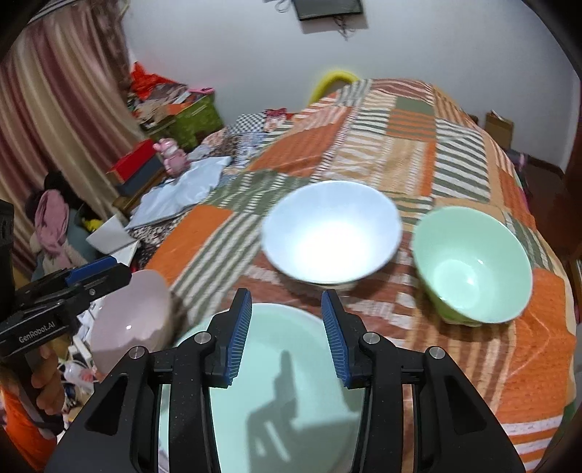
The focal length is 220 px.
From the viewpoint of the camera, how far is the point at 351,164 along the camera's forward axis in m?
0.387

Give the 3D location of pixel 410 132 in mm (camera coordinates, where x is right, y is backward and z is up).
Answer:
(270, -386, 233)

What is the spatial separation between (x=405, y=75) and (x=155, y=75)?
2016 millimetres

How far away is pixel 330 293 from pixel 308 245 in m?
0.164

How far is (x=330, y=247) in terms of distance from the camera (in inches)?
10.37

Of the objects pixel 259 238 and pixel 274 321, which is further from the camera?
pixel 259 238

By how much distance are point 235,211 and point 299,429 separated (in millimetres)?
334

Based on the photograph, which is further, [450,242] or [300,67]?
[300,67]

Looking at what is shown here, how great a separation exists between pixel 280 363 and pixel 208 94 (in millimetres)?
1906

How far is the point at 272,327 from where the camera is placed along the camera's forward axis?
0.633 ft

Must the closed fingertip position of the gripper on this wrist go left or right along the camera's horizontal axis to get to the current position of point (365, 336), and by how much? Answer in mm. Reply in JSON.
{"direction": "right", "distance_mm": 29}

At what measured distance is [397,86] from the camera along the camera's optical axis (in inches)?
19.40

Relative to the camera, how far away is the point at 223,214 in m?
0.385

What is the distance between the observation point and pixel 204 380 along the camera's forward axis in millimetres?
58

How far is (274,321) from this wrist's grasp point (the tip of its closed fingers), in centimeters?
7.4

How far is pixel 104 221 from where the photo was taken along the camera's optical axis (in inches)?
47.61

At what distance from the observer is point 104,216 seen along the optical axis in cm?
121.9

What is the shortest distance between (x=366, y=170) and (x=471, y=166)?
8.84 inches

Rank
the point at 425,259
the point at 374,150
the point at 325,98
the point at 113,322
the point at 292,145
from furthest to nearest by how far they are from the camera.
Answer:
the point at 325,98
the point at 292,145
the point at 374,150
the point at 113,322
the point at 425,259

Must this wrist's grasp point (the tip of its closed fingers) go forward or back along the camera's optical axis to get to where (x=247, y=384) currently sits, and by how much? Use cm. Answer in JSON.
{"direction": "forward", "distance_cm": 4.3}

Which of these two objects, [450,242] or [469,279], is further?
[450,242]

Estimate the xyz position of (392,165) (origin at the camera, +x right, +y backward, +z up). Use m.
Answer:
(0.195, -0.359, 0.139)

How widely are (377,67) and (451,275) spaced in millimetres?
1461

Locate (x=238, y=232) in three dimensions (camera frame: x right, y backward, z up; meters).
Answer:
(-0.071, -0.337, 0.014)

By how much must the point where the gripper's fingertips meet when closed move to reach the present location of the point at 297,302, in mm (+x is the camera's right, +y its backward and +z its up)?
(12, -94, -25)

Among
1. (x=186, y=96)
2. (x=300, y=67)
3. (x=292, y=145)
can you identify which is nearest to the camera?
(x=292, y=145)

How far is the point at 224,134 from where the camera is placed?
102.6 cm
